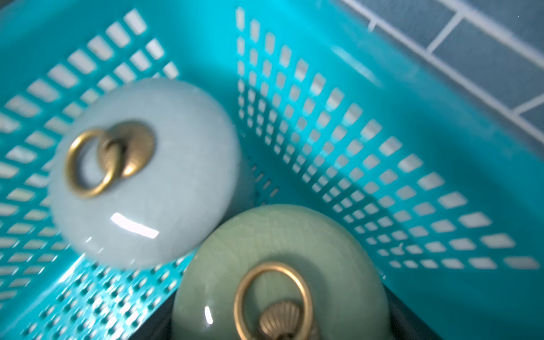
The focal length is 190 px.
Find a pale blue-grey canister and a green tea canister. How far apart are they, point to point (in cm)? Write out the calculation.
Pale blue-grey canister: pixel (141, 176), depth ≈ 7.2 cm
Green tea canister: pixel (279, 250), depth ≈ 6.6 cm
Offset across the image ≈ 5.7 cm
Depth offset = 7.2 − 6.6 = 0.6 cm
Distance = √(offset across the image² + depth offset²) = √(5.7² + 0.6²) = 5.7 cm
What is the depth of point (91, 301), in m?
0.149
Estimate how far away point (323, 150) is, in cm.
12.1
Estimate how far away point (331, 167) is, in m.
0.125
